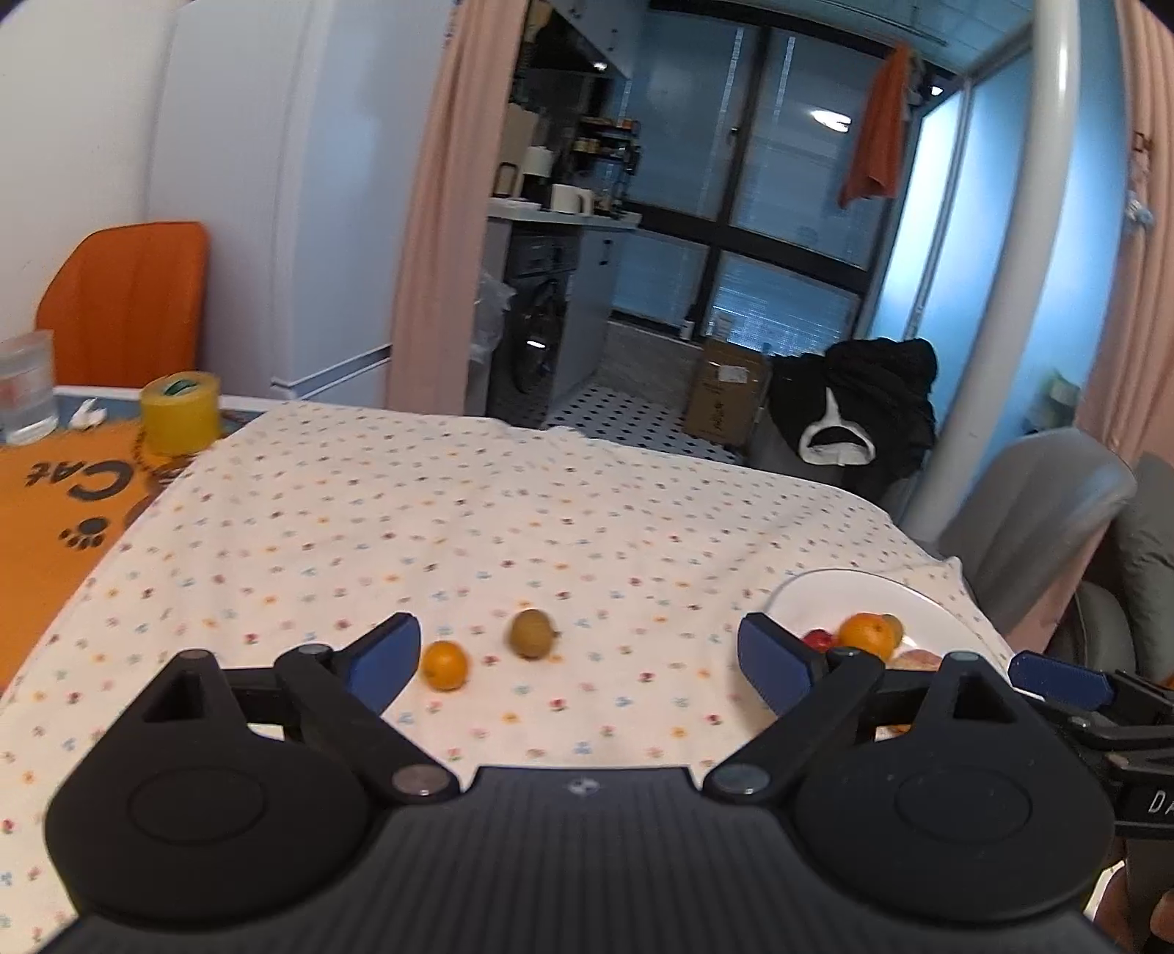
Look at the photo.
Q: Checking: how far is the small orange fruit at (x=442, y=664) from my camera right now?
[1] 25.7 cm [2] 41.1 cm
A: 1
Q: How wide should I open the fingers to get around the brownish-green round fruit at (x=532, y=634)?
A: 2.5 cm
